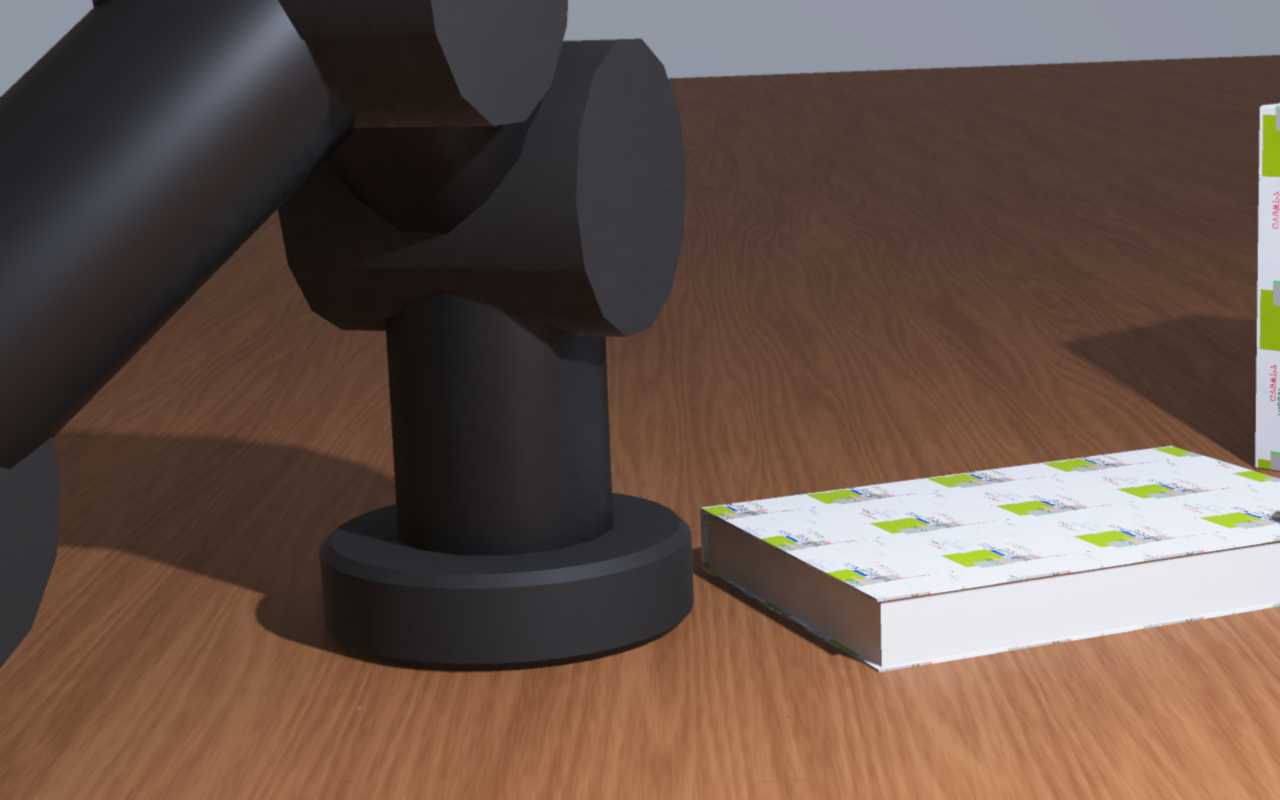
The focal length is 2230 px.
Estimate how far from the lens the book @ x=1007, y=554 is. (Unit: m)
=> 0.804
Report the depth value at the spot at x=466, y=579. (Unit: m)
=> 0.770
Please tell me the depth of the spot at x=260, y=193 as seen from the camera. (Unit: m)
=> 0.670
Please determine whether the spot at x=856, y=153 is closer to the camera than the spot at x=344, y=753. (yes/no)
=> no
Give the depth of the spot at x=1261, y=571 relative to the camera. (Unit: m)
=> 0.814
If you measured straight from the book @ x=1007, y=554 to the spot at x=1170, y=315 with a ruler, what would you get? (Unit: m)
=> 0.733
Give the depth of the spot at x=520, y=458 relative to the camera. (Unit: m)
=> 0.790
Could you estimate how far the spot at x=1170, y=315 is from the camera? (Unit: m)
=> 1.493
